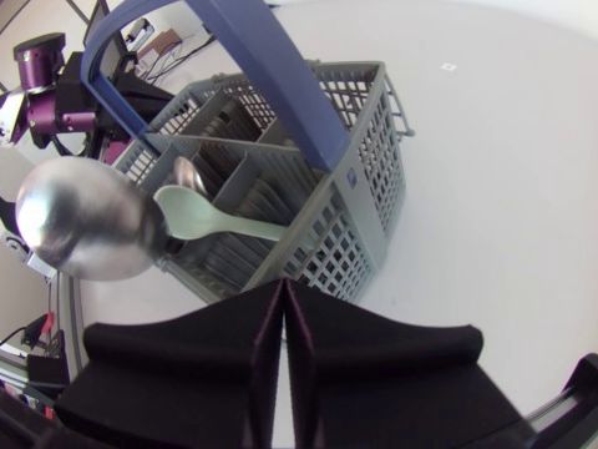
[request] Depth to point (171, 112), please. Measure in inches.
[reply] The camera is 9.9 in from point (171, 112).
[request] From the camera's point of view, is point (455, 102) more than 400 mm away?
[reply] no
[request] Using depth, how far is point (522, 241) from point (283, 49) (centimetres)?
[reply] 20.3 cm or so.
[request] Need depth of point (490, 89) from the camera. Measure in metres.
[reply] Point (490, 89) sits about 0.239 m away.
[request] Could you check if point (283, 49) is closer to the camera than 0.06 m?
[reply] no
